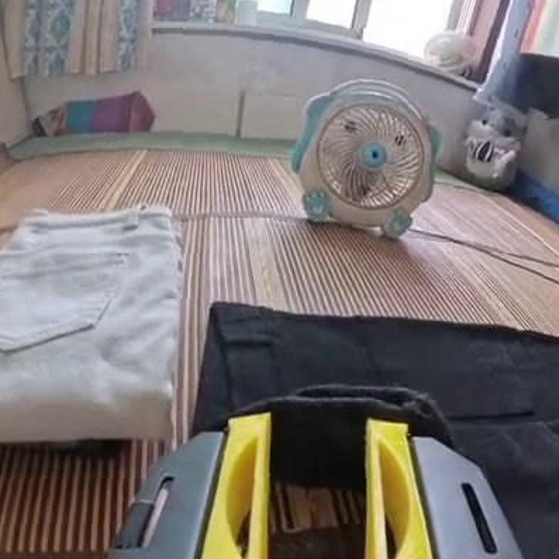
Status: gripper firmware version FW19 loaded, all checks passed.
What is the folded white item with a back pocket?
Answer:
A pair of pants
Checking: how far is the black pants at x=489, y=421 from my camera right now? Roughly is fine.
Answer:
45 centimetres
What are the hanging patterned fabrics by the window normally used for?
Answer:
Covering the window
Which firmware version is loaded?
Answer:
The loaded firmware version is FW19.
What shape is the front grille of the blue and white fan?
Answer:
Round
